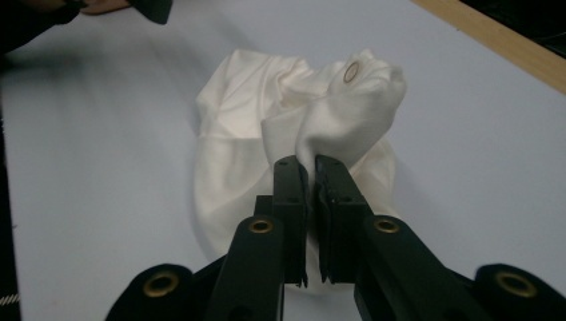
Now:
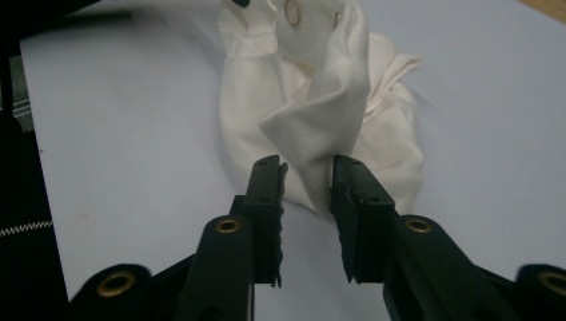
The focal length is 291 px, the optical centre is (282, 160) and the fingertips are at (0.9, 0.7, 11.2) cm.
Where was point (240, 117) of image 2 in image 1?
[214, 199]
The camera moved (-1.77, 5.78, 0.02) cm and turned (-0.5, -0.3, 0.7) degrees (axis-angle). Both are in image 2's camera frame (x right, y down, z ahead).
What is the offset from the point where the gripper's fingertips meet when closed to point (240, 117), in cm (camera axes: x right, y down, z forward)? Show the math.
Match in image 1: (214, 199)
Lens distortion: small
With the camera's turn undone = (214, 199) rotated by (0.5, 0.3, -0.7) degrees = (216, 197)
Disparity in y = 197 - 117 = 80 px
Pixels from centre = 197 - 160 = 37 px
Depth = (focal length * move down - pixels from centre * move ahead) / disparity = (291 * 5.78 - 37 * 0.02) / 80 = (1681.98 - 0.74) / 80 = 1681.24 / 80 = 21.0 cm
Right of the camera = (x - centre x) * depth / focal length = (240 - 282) * 21.0 / 291 = -3.0 cm
Down from the camera = (y - centre y) * depth / focal length = (117 - 160) * 21.0 / 291 = -3.1 cm
Offset = (right, down, depth) - fingertips = (-3.0, -3.1, 21.0) - (0.9, 0.7, 11.2) = (-3.9, -3.8, 9.8) cm
Would the fingertips close on that exact spot? no
